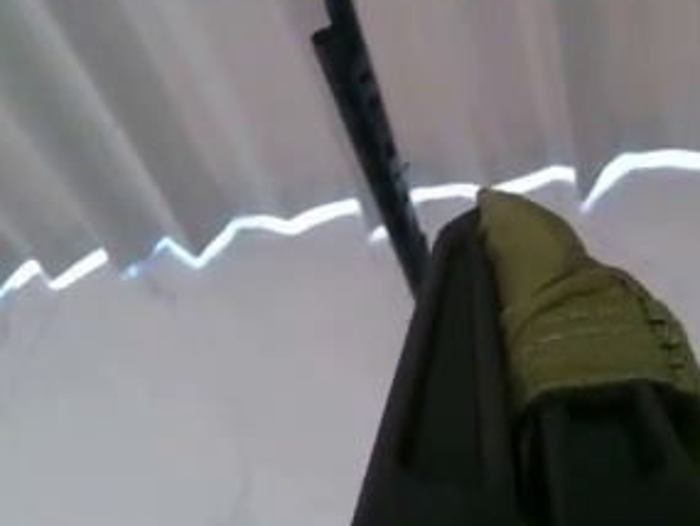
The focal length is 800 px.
> How far is the spot at (x=657, y=33) from me, looking through this camera, in m?
1.32 metres.
> Distance from camera: which is greater, the spot at (x=148, y=259) or the spot at (x=97, y=423)?
The spot at (x=148, y=259).
> How far back from the spot at (x=325, y=482) is the spot at (x=517, y=84) along the optical axis, in m?
0.19 metres.
> How far is it from the spot at (x=97, y=423) over to the spot at (x=148, y=259), in m?
0.41 metres.
> The spot at (x=165, y=362) is how far from the camera, in m?
1.53 metres.
> What depth does the camera see the spot at (x=168, y=362) at, in m?
1.53 metres.
